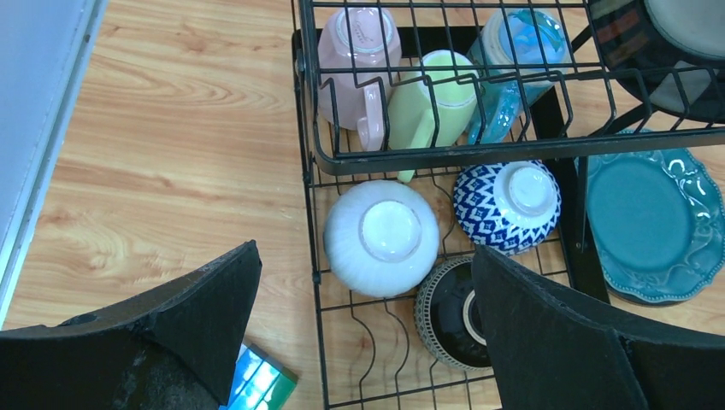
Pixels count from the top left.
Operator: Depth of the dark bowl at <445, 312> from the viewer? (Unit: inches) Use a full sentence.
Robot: Looking through the camera, the dark bowl at <445, 312> is about 13.1 inches away.
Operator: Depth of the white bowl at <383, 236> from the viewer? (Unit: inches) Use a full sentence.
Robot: Looking through the camera, the white bowl at <383, 236> is about 12.5 inches away.
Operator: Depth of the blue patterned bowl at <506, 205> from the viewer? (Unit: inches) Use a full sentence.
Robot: Looking through the camera, the blue patterned bowl at <506, 205> is about 14.1 inches away.
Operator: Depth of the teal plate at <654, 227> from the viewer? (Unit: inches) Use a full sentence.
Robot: Looking through the camera, the teal plate at <654, 227> is about 17.2 inches away.
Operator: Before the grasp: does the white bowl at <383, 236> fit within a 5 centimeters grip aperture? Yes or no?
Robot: No
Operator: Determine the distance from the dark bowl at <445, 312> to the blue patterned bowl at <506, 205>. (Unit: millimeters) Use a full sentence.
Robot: A string stretched from the dark bowl at <445, 312> to the blue patterned bowl at <506, 205> would measure 119 millimeters.
